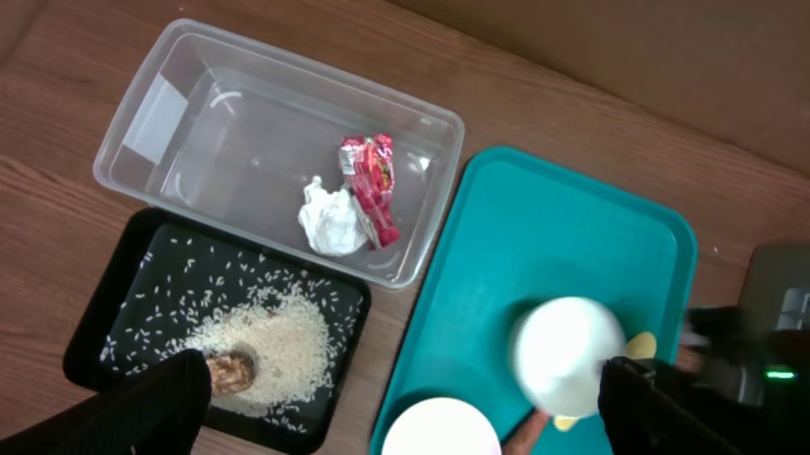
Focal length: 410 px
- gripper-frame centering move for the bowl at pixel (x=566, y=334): right: 170 mm / down: 221 mm
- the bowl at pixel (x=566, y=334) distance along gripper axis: 271 mm
